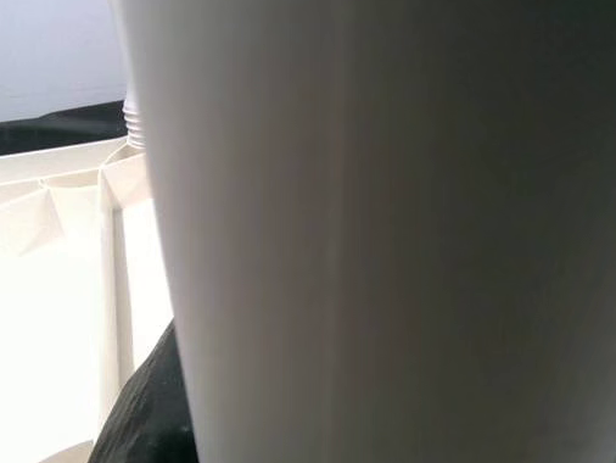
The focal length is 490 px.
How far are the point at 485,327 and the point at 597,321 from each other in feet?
0.043

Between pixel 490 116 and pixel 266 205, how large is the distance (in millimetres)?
22

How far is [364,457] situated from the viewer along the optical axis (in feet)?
0.194

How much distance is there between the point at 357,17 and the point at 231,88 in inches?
0.52

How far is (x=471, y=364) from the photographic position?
0.172ft

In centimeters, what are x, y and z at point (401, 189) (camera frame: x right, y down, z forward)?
(0.8, -0.4, 4.5)

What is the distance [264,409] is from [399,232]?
2.9 centimetres

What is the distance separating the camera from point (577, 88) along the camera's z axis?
0.042 metres

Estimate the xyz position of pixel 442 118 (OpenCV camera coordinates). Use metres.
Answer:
(0.012, -0.010, 0.042)

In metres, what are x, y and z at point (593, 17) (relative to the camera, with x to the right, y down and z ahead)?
(0.023, -0.017, 0.040)

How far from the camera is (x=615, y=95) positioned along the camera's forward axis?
0.141 ft

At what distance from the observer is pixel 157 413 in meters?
0.061

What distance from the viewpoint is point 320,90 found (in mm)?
43

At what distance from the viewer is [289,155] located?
4.6 cm

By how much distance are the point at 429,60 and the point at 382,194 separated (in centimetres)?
1.2

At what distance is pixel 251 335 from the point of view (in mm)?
56

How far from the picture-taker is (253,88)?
0.046 meters
